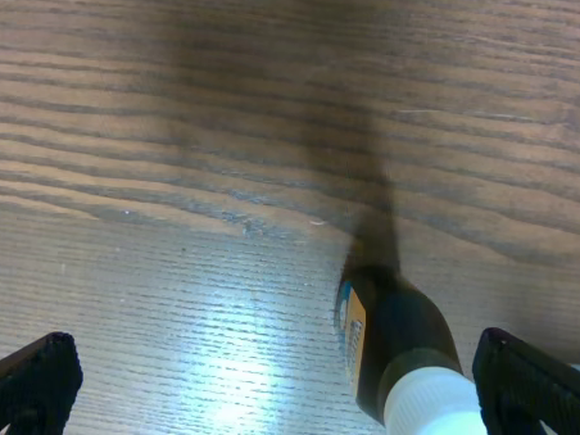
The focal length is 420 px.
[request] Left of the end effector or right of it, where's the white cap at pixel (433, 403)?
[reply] right
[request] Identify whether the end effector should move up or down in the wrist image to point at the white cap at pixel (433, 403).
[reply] down
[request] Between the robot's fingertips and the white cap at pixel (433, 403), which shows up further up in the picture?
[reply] the robot's fingertips
